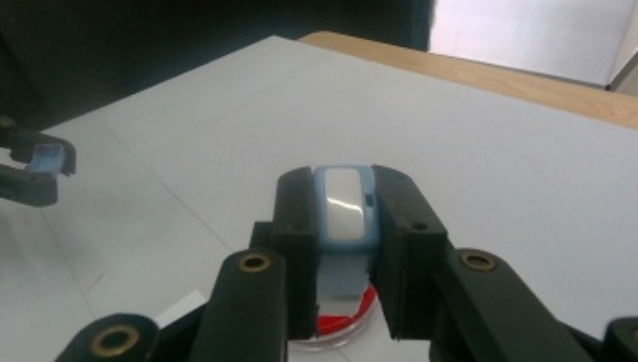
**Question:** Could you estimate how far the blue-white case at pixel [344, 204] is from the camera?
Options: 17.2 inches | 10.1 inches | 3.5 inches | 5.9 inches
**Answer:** 3.5 inches

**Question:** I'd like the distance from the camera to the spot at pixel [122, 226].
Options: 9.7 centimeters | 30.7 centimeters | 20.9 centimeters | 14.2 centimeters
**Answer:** 30.7 centimeters

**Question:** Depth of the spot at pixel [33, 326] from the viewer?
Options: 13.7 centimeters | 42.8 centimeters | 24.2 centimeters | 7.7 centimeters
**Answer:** 24.2 centimeters

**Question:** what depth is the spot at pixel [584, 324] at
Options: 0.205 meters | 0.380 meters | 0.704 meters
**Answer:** 0.205 meters

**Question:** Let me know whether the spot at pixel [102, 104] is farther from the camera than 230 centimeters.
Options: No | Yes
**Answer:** No

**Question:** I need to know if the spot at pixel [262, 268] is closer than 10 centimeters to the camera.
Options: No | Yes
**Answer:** Yes

